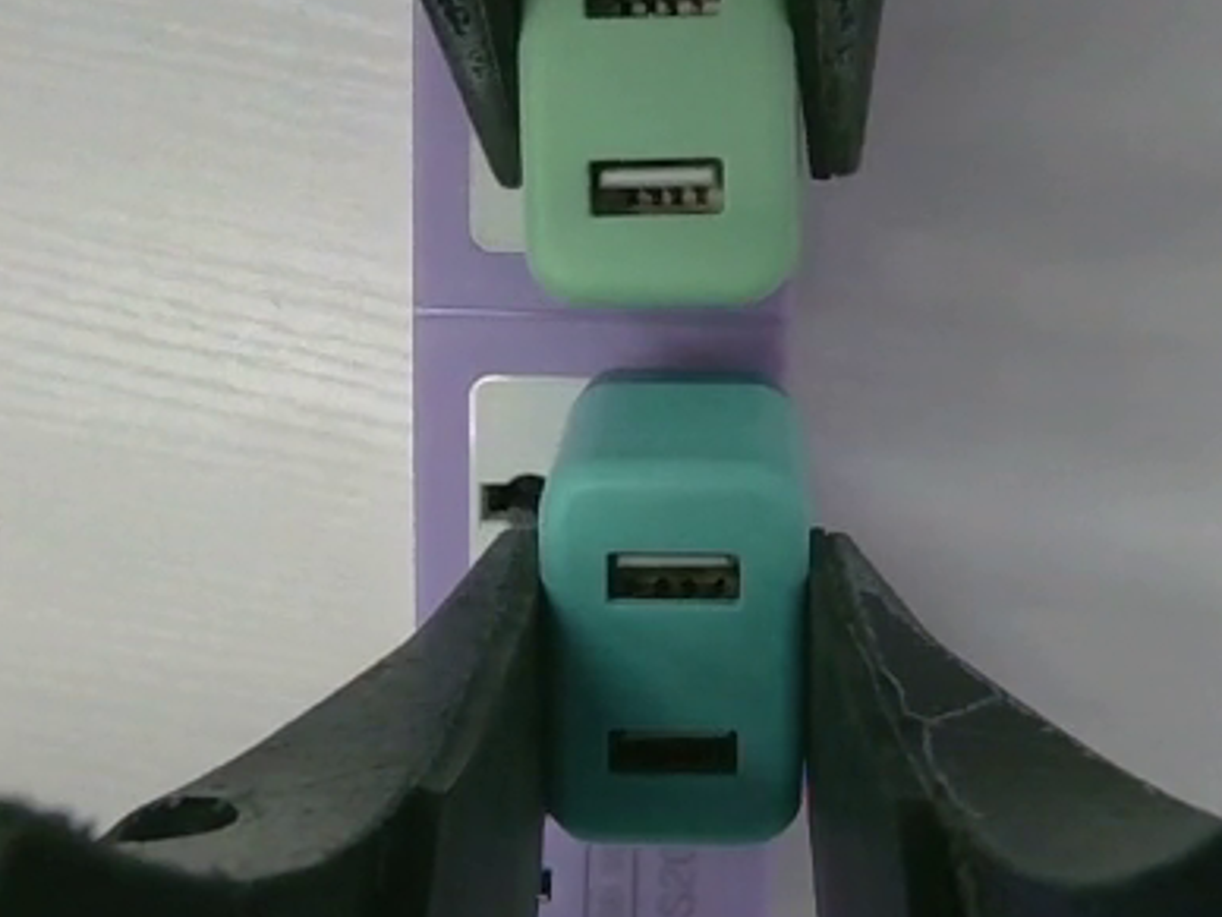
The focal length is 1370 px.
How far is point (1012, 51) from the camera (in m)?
0.196
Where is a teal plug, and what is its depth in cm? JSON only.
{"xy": [662, 168], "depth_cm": 12.6}
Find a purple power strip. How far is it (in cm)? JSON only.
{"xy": [653, 915], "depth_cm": 18.6}
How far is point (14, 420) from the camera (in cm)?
21.2
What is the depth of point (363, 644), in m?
0.216
